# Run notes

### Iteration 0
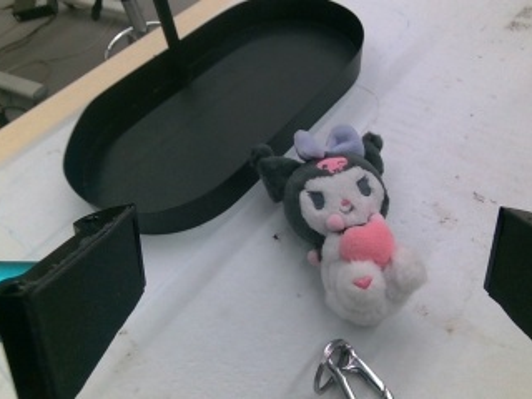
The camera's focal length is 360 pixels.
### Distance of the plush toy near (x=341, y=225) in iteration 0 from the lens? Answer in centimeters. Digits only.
19.4

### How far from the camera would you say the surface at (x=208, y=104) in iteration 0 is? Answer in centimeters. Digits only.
33.4


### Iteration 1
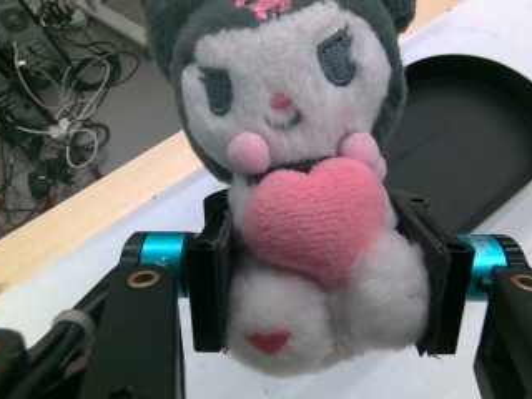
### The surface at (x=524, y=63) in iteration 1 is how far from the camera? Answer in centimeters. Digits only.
36.6

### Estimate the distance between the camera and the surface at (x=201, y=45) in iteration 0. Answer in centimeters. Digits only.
36.3


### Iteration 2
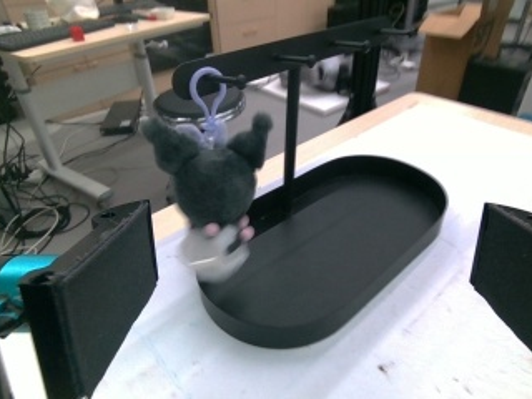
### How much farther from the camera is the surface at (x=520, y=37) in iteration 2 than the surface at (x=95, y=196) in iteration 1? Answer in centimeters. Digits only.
293.3

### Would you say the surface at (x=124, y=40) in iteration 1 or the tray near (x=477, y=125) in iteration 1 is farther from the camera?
surface at (x=124, y=40) in iteration 1


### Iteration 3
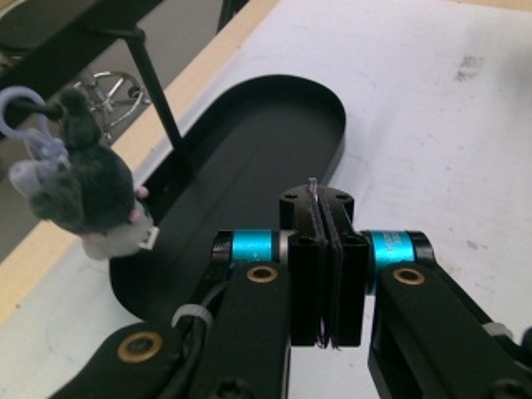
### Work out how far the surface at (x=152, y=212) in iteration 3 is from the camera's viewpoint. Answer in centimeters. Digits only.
35.7

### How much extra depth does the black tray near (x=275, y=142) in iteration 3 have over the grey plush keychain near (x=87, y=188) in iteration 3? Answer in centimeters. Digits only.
16.2

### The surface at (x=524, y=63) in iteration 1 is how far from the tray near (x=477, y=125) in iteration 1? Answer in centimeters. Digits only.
10.4

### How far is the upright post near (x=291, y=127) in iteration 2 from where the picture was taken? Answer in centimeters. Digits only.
34.9

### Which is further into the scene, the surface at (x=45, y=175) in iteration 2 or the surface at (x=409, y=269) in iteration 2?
surface at (x=45, y=175) in iteration 2

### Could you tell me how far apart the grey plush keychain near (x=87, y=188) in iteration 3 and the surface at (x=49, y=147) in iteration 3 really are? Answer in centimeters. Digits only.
3.3

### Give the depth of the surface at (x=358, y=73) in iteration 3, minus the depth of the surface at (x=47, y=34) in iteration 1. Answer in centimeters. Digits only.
-87.8

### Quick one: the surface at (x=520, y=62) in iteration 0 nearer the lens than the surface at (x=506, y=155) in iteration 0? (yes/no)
no

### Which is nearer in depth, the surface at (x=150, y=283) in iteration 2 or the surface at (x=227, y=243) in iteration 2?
surface at (x=150, y=283) in iteration 2

